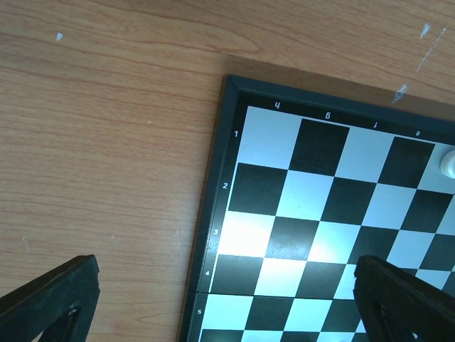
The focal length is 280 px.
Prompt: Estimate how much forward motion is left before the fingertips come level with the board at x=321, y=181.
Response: The board at x=321, y=181 is 3.3 in ahead.

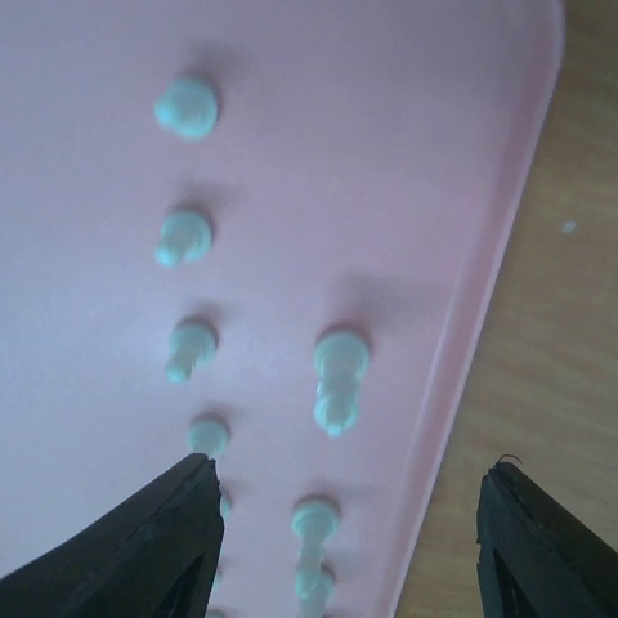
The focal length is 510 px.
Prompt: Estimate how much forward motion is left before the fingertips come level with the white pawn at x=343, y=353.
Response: The white pawn at x=343, y=353 is 3.2 in ahead.

